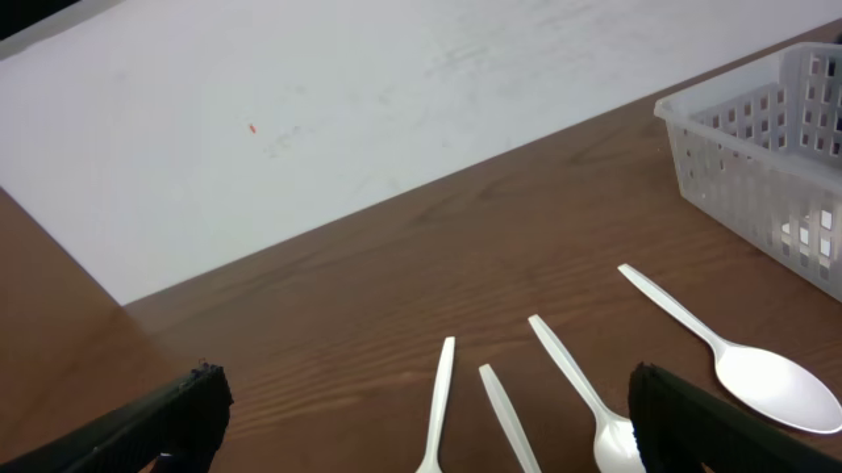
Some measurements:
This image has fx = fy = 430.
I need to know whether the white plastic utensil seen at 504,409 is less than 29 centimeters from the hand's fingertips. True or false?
True.

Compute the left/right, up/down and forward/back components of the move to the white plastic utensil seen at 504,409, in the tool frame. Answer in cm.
Move 5.2 centimeters to the right, 14.7 centimeters down and 12.7 centimeters forward.

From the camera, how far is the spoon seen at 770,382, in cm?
It's roughly 21.9 centimeters from the lens.

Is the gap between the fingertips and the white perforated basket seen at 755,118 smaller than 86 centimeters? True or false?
True.

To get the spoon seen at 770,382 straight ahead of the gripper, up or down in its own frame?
In the end effector's frame, pointing straight at the spoon seen at 770,382 requires the gripper to move down.

